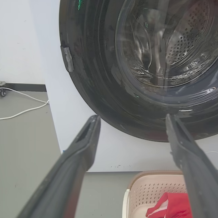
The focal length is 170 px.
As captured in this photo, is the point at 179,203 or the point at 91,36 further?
the point at 179,203

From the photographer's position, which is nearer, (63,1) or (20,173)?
(63,1)

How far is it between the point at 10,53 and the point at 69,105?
31.81 inches

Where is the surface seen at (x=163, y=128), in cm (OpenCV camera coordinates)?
(14.3, 5.3, 42.5)

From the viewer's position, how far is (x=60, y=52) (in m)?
0.358

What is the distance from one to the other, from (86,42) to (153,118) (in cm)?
23.5

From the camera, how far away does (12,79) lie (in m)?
1.139

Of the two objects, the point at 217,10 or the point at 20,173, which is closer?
the point at 217,10

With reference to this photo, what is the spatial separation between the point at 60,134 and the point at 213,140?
0.477 meters

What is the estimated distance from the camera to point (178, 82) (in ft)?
1.435

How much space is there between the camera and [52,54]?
1.197ft

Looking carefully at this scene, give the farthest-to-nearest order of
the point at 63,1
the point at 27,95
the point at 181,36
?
the point at 27,95, the point at 181,36, the point at 63,1

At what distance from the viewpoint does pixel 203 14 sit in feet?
1.089

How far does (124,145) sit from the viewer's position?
1.714 feet

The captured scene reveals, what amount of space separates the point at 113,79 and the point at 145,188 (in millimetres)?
340

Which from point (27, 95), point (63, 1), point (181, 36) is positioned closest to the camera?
point (63, 1)

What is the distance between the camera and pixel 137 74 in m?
0.411

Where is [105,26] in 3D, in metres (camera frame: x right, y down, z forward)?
(-0.006, -0.156, 0.317)

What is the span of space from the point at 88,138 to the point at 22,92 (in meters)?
1.201

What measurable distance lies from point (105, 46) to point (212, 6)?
242mm

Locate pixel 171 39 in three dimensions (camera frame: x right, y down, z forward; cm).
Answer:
(14.5, -16.6, 37.6)

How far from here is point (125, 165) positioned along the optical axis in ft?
1.932

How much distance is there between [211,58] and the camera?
392 mm
